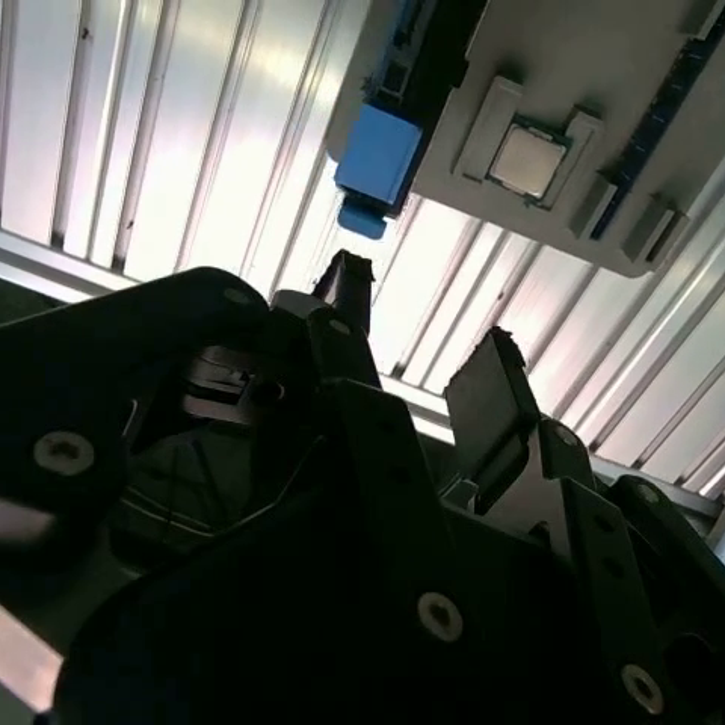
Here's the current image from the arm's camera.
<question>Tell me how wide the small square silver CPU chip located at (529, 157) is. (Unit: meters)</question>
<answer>~0.032 meters</answer>
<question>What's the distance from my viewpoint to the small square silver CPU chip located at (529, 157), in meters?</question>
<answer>~0.326 meters</answer>
